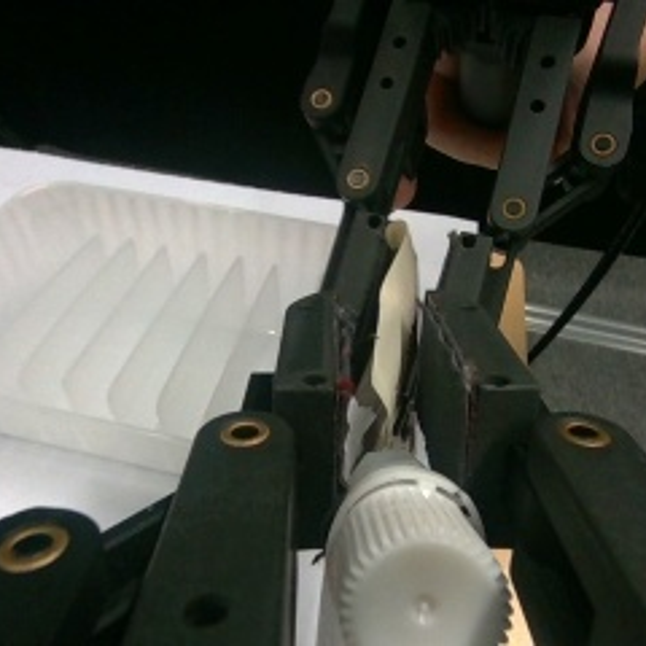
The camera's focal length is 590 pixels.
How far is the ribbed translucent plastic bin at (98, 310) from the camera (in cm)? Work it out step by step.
Physical size ≈ 16.2 cm
Edge pixels: (83, 451), (134, 195)
Apparent size = √((134 - 83)² + (451 - 195)²) = 261 px
Distance = focal length × physical size / apparent size = 590 × 16.2 / 261 = 36.6 cm
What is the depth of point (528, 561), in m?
0.075
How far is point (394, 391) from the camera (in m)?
0.100
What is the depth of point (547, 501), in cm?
6.8
